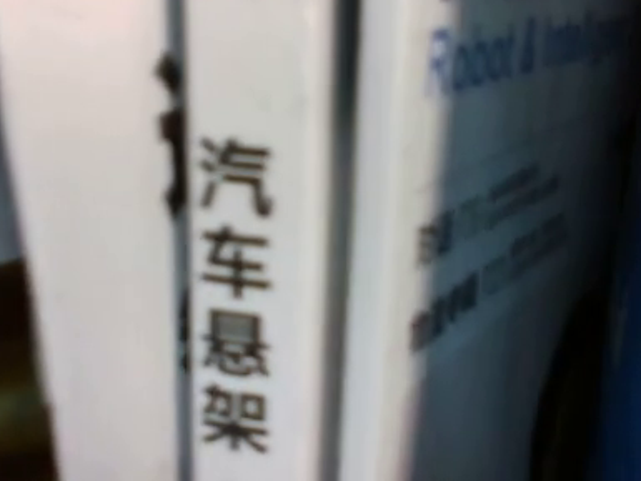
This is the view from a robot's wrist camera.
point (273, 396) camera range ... 10.3 cm
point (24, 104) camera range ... 9.2 cm
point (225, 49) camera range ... 9.3 cm
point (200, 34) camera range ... 9.3 cm
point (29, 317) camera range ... 12.5 cm
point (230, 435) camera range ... 10.6 cm
